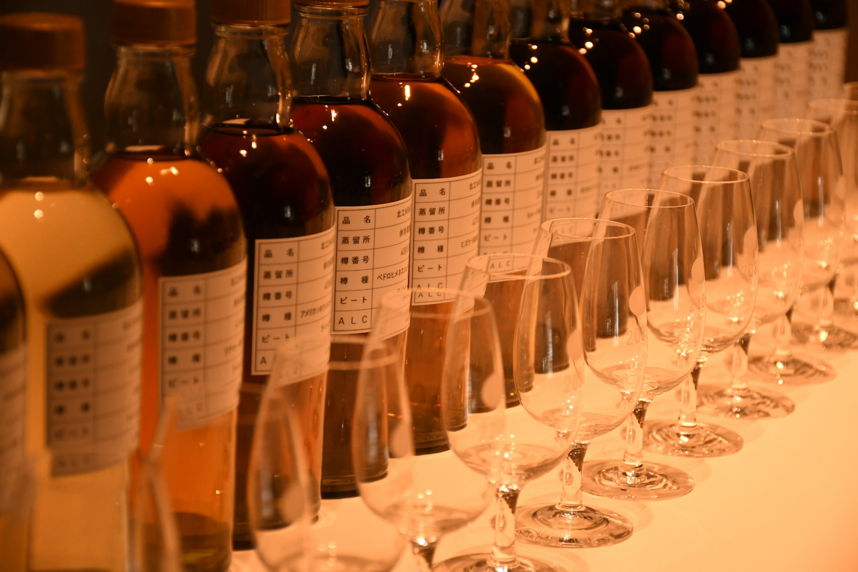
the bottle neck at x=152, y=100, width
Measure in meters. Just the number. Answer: 0.039
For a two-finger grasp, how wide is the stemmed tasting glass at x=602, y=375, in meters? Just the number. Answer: 0.058
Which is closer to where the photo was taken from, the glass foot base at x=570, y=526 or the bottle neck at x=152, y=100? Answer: bottle neck
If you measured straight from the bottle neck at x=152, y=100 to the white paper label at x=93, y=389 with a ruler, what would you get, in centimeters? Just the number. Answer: 12.8
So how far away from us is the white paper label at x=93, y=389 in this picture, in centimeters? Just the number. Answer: 73.4
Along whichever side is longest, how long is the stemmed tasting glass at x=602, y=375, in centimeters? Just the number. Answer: 15.8
